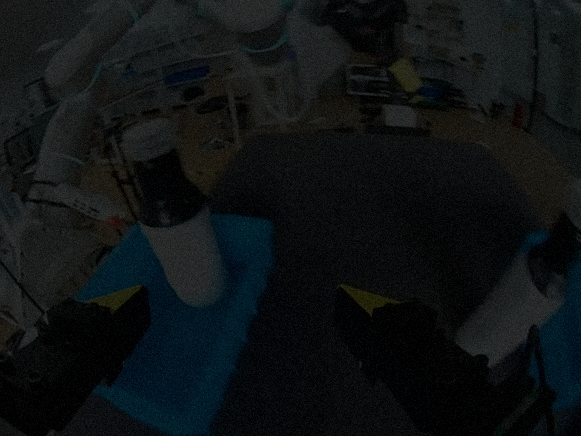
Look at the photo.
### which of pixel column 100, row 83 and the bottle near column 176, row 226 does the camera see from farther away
Pixel column 100, row 83

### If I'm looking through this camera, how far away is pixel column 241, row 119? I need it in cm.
263.7 cm

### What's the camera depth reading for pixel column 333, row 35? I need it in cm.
323.6 cm

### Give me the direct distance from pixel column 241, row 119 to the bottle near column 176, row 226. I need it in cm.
271.8 cm

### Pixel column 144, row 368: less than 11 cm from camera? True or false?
False

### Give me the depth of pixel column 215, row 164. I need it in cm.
212.7 cm

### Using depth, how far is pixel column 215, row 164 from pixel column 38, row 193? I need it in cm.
185.7 cm

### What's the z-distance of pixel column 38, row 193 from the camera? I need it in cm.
32.5 cm

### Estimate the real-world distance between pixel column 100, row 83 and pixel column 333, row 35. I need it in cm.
395.6 cm

